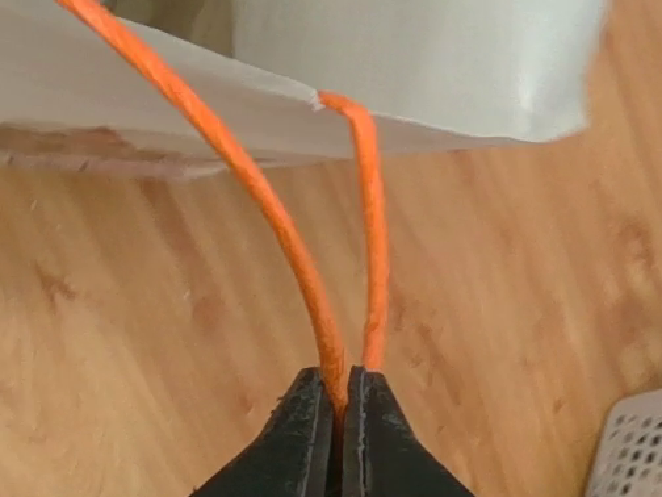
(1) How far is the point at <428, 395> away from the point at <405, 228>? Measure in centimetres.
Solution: 9.6 cm
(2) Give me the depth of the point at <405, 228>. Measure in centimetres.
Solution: 47.9 cm
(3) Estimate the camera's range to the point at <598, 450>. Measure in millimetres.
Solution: 540 mm
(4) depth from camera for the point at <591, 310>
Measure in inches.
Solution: 21.4 in
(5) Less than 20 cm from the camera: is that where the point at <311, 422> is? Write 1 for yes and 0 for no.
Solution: 1
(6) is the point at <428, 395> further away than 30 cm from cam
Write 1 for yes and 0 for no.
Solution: 1
